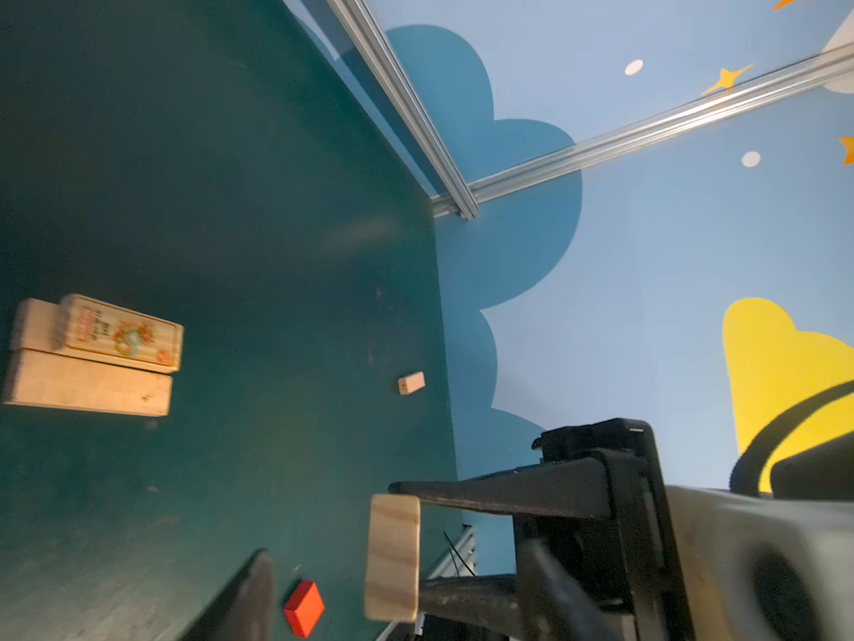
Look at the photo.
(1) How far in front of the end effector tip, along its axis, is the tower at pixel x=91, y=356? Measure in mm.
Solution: 116
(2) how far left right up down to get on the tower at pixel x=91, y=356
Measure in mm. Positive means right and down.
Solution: -164, -1
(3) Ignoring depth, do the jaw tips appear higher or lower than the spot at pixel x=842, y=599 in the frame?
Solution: higher
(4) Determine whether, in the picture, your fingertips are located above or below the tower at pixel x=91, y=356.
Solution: below
